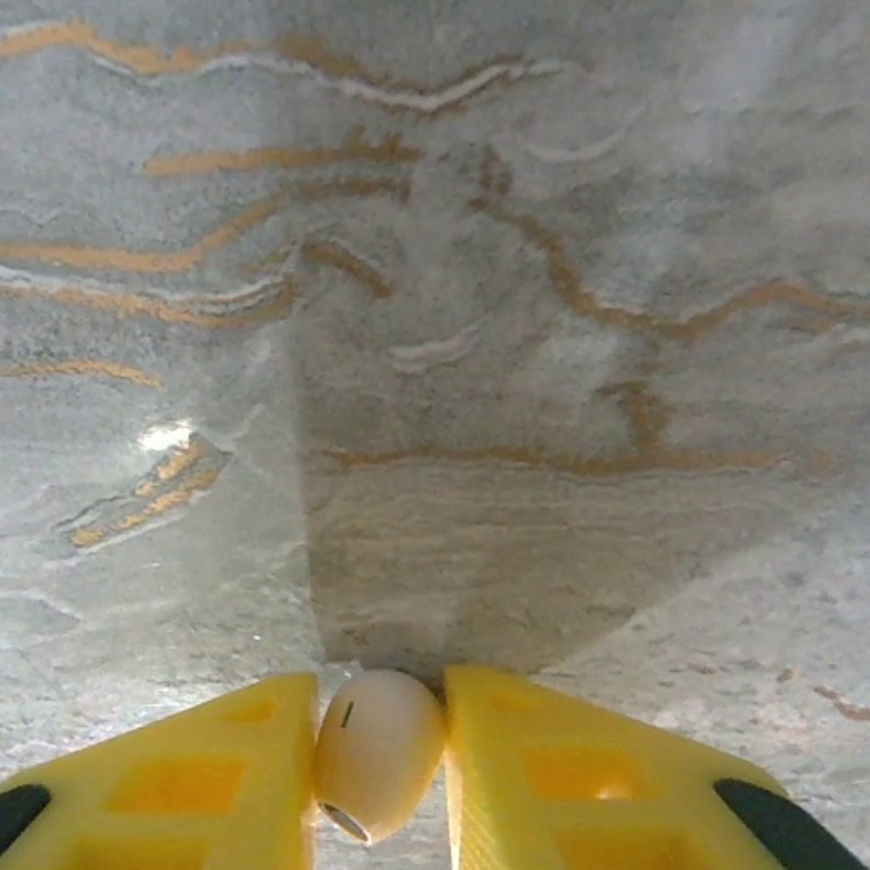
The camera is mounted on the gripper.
How wide should I open the fingers to get around the cream earbud at (x=372, y=762) in centimeters? Tell me briefly.
Answer: 1.4 centimetres or so.
Find the depth of the veined desk at (x=145, y=347). Give it in centimeters. Tell me briefly.
Answer: About 7.1 centimetres from the camera.
Camera distance of the cream earbud at (x=372, y=762) in centimeters? Tell me briefly.
Answer: Somewhere near 8.3 centimetres.
